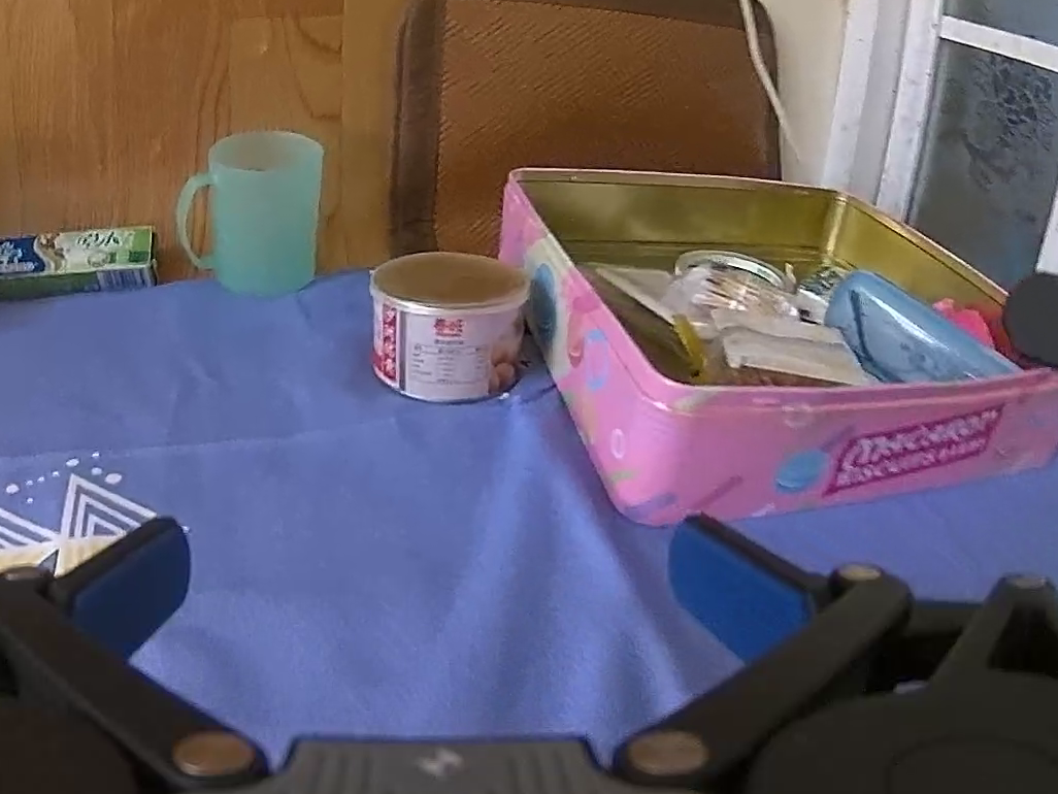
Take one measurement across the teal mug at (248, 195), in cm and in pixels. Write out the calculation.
Actual size ~ 11.1 cm
Edge pixels: (241, 293), (254, 132)
Size in pixels = sqrt((254 - 241)**2 + (293 - 132)**2) = 162 px
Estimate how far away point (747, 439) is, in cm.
28.1
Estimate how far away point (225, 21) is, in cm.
50.5
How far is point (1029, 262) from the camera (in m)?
0.498
